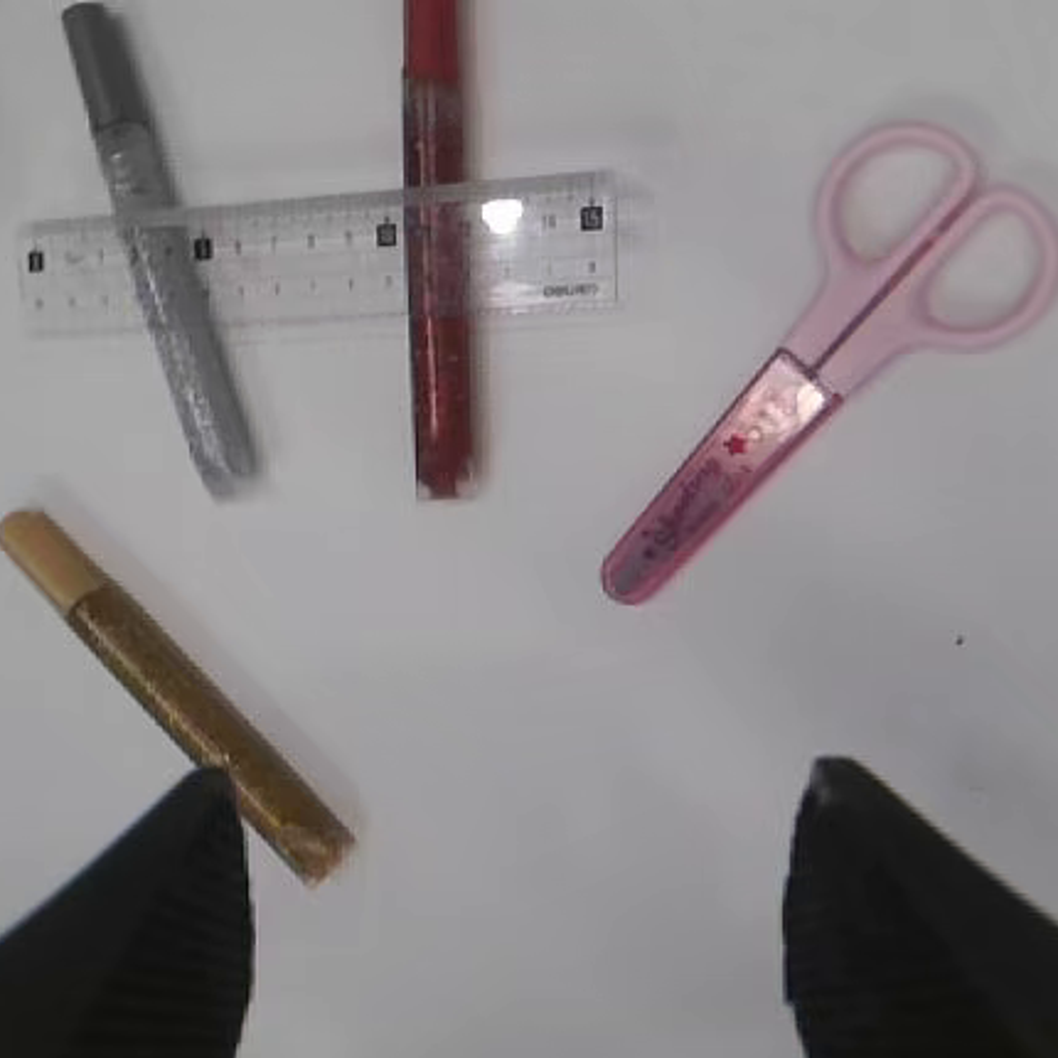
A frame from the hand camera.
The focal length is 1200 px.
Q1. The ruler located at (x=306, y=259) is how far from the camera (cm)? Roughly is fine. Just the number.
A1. 29

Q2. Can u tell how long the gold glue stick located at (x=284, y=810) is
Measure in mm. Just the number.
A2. 130

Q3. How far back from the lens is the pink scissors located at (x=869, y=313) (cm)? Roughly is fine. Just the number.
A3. 26

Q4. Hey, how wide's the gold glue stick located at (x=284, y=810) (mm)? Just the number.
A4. 17

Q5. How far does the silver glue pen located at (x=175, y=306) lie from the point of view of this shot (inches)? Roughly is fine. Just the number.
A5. 12

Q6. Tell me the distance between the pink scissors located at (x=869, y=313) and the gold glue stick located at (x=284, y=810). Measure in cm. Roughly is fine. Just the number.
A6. 19

